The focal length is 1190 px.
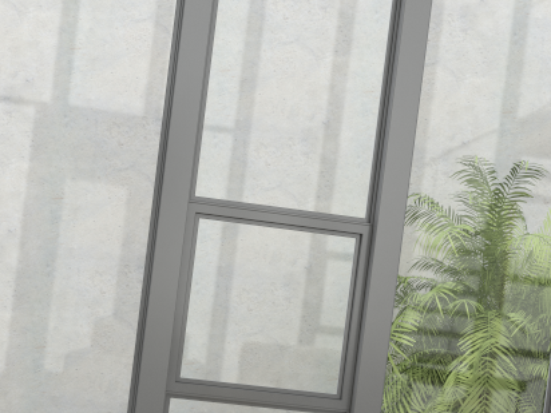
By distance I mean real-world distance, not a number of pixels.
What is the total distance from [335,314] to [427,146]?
83cm

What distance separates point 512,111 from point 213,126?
4.32 ft

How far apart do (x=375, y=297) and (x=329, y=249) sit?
0.29 metres

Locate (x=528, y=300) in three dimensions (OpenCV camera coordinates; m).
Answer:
(1.12, 0.41, 5.21)

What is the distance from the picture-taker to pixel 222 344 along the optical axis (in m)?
5.02

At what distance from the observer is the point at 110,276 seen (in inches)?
196

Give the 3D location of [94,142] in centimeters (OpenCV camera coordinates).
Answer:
(-75, -26, 498)

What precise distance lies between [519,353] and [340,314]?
0.83 metres

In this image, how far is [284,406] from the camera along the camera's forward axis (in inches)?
198

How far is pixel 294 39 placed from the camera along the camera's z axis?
201 inches

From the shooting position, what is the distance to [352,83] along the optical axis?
5.14 metres

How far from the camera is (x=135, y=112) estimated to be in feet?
16.4

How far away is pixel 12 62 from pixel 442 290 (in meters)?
2.06

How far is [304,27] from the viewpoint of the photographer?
5.12 m

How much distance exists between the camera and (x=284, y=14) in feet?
16.8

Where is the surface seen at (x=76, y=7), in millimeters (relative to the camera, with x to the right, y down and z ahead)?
(-820, -819, 4992)

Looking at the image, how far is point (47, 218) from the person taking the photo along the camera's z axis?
4941mm

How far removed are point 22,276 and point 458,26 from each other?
2149 millimetres
